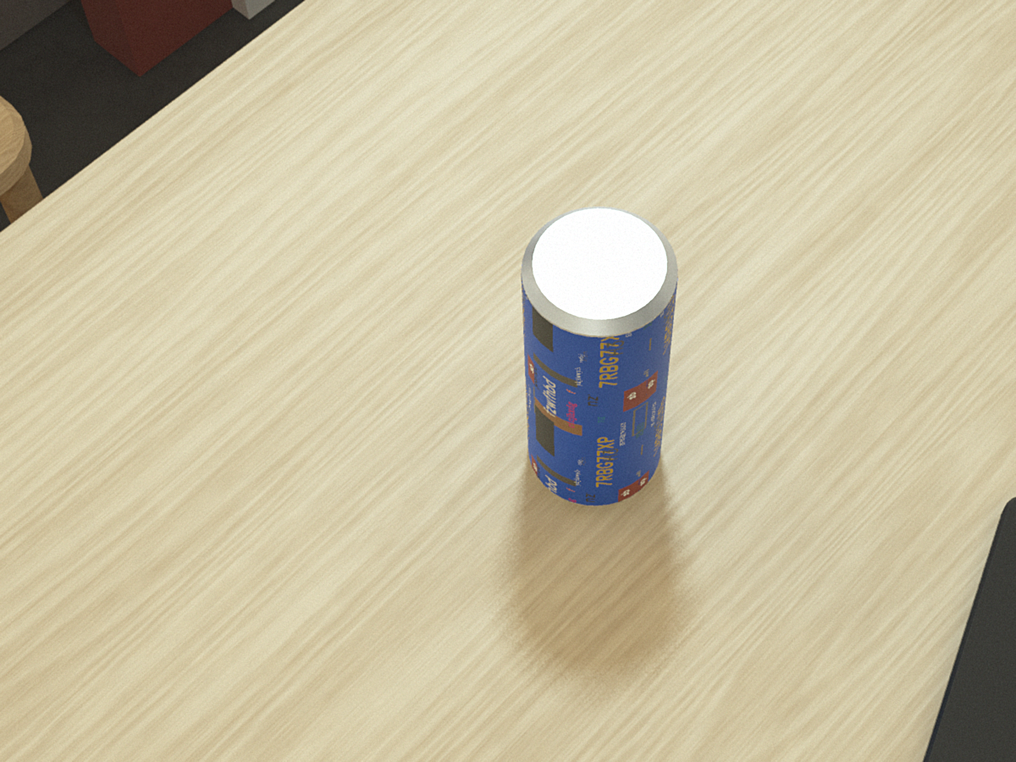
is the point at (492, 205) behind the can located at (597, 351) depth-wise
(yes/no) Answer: Yes.
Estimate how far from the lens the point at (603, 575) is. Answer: 66.7 cm.
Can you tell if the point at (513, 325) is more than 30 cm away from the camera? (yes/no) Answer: Yes.
